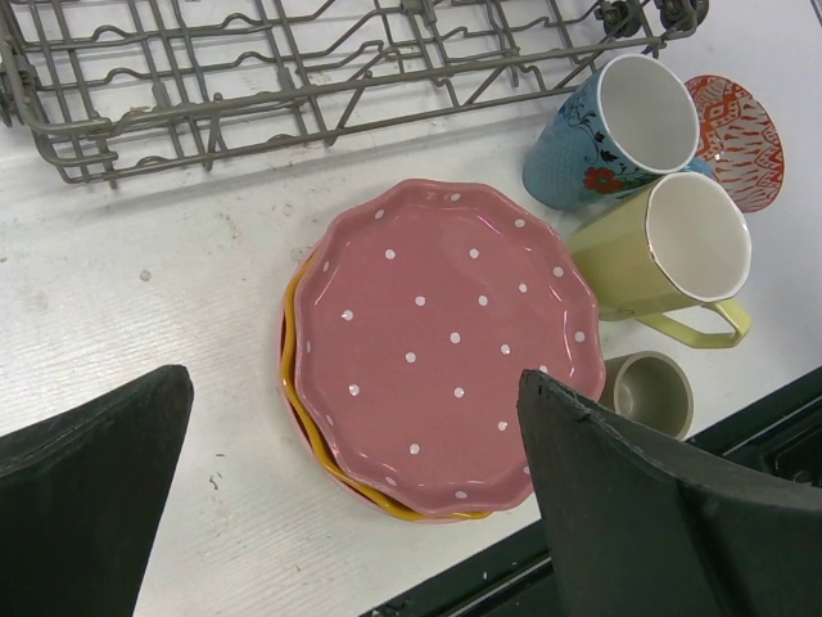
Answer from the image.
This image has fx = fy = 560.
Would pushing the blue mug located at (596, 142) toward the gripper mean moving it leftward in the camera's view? Yes.
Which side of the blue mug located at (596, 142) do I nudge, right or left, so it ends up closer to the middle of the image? Right.
